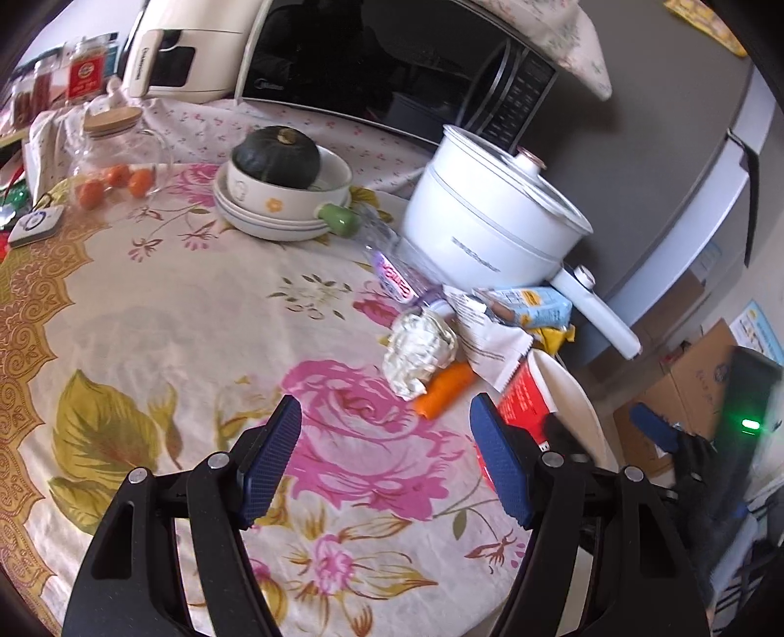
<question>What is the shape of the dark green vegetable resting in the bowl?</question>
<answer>It is round and slightly flattened.</answer>
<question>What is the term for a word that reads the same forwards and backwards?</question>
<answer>A palindrome</answer>
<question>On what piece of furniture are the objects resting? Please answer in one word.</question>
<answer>Table</answer>
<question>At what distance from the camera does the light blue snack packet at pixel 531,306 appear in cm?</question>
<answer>31.9 cm</answer>
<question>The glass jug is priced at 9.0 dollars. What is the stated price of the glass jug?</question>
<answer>9.0 dollars</answer>
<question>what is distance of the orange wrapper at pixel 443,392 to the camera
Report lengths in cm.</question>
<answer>26.2 cm</answer>
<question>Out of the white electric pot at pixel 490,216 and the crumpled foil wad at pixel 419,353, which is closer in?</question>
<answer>the crumpled foil wad</answer>
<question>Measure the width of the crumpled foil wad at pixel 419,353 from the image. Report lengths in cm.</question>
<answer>7.3 cm</answer>
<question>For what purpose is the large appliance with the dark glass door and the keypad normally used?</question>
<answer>It is normally used for heating or cooking food.</answer>
